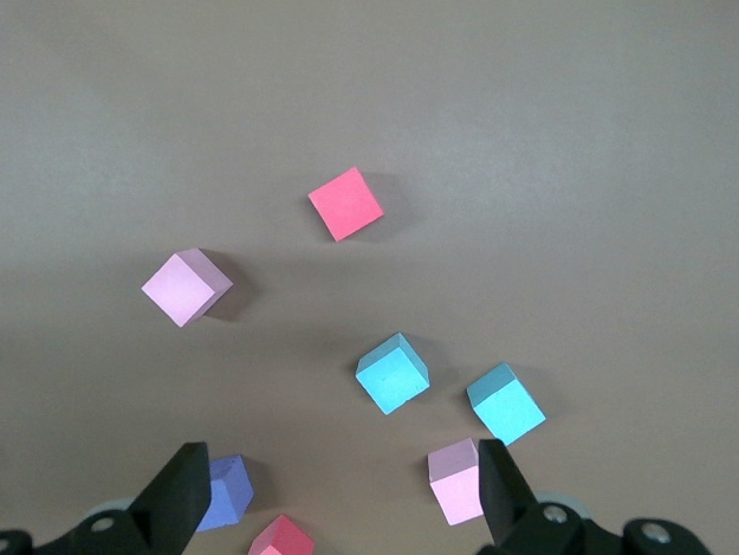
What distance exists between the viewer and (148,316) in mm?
583

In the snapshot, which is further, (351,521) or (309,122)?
(351,521)

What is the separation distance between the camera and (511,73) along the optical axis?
0.51 m

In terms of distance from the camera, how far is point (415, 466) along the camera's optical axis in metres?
0.59

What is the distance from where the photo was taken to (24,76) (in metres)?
0.55

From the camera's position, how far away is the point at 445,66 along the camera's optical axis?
1.672 ft

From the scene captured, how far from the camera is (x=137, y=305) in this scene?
582 millimetres

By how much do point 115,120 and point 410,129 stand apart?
35.3 cm

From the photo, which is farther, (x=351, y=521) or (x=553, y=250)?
(x=351, y=521)

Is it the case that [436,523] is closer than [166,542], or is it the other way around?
[166,542]

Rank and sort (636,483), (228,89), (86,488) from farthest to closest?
(86,488) > (636,483) > (228,89)

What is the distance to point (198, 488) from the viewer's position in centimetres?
14.1

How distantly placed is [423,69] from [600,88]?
19.6cm

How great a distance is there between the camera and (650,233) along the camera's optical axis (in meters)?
0.52

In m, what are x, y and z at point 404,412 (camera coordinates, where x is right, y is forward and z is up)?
(0.045, 0.577, -0.170)

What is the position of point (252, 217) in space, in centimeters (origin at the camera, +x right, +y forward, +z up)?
(-14.1, 55.4, 7.3)

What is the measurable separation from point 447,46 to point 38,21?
1.560ft

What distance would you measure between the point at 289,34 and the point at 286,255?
0.824 ft

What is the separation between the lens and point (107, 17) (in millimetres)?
529

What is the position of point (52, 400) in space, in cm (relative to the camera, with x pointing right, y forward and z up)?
(-42.3, 60.9, -16.4)

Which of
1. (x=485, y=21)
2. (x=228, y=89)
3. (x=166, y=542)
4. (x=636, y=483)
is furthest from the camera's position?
(x=636, y=483)

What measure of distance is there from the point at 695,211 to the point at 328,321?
0.45 m

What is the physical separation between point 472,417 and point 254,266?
0.33 m
